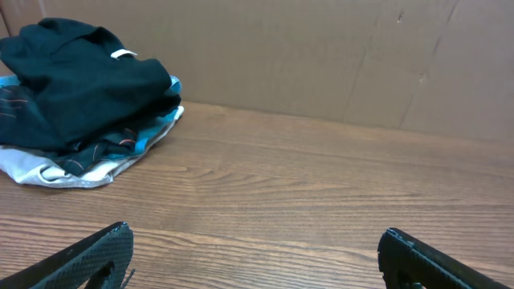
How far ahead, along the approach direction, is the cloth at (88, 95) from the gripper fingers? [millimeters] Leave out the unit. 230
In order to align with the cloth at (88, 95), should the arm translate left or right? left
